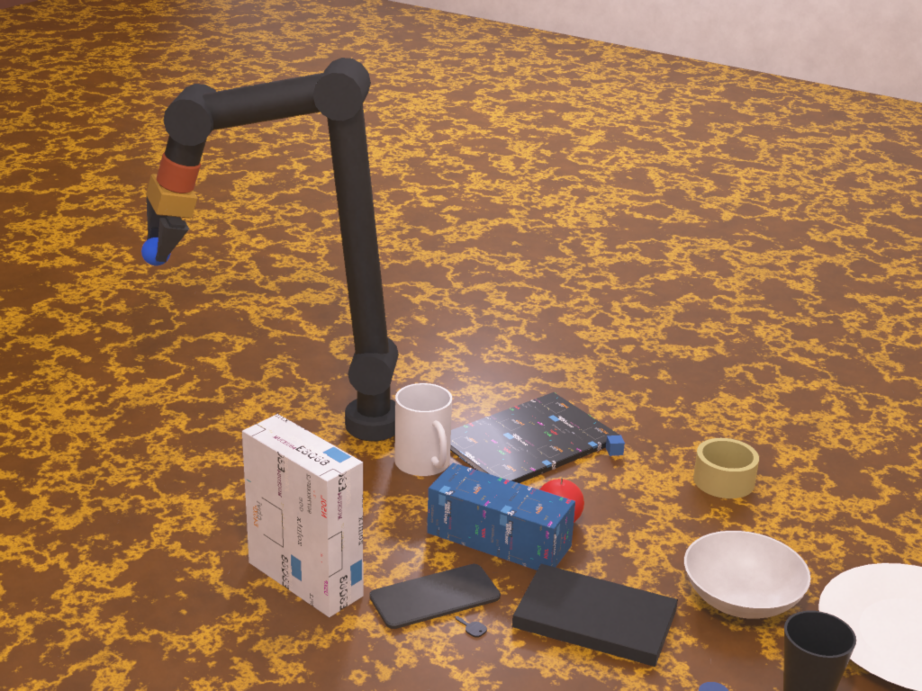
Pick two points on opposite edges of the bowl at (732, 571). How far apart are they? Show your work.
Physical span ≈ 16.1 cm
Edge pixels: (684, 561), (806, 588)
Span in pixels = √((806 − 684)² + (588 − 561)²) = 125 px
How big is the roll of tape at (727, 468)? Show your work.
Physical span ≈ 8.9 cm
Edge pixels: (695, 463), (756, 473)
Span in pixels = √((756 − 695)² + (473 − 463)²) = 62 px
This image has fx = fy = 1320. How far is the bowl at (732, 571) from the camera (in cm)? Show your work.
Distance from the camera = focal length × physical span ÷ span in pixels = 1320 × 16.1 ÷ 125 = 170.0 cm
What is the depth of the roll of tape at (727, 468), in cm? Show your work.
Distance from the camera = focal length × physical span ÷ span in pixels = 1320 × 8.9 ÷ 62 = 189.5 cm
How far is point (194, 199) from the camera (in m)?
1.93
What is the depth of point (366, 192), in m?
1.89
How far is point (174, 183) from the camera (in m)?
1.90
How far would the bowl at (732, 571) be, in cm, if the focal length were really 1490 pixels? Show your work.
Distance from the camera = focal length × physical span ÷ span in pixels = 1490 × 16.1 ÷ 125 = 191.9 cm
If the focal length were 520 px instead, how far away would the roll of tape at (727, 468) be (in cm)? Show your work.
Distance from the camera = focal length × physical span ÷ span in pixels = 520 × 8.9 ÷ 62 = 74.6 cm
